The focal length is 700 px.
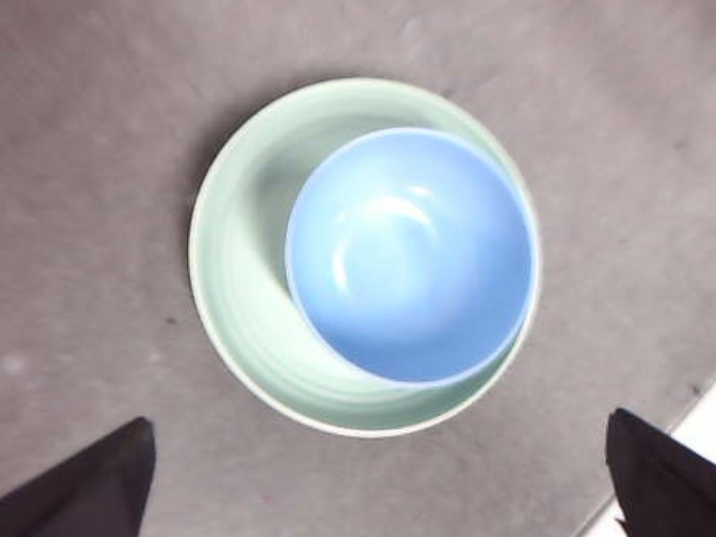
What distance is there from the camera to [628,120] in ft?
1.52

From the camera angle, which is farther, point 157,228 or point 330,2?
point 330,2

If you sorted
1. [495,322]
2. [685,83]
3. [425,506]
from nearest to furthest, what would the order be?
[495,322] → [425,506] → [685,83]

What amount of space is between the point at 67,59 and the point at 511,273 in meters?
0.27

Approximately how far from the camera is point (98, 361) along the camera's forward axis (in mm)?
385

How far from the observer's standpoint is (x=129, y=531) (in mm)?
114

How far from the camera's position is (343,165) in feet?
1.24

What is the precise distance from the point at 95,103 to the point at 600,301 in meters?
0.32

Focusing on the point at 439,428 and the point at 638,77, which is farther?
the point at 638,77

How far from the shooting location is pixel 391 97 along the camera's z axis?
415 mm

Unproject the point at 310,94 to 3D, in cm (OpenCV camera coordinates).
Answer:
(-2.7, -9.8, 39.9)

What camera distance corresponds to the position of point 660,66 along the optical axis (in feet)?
1.55

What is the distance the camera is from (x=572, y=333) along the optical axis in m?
0.44

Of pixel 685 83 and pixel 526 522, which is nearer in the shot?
pixel 526 522

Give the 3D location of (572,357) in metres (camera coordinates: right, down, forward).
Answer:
(0.134, 0.056, 0.438)

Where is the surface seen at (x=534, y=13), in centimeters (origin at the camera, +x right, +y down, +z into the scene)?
(11.6, -16.7, 45.9)

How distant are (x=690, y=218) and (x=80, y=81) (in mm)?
388

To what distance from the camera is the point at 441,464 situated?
414mm

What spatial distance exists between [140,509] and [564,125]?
1.312ft

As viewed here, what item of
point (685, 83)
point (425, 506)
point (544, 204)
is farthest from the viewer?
point (685, 83)

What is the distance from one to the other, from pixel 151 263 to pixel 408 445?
17.9cm

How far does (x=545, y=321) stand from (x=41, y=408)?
291 mm

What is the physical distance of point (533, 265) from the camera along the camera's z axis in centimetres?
37.9
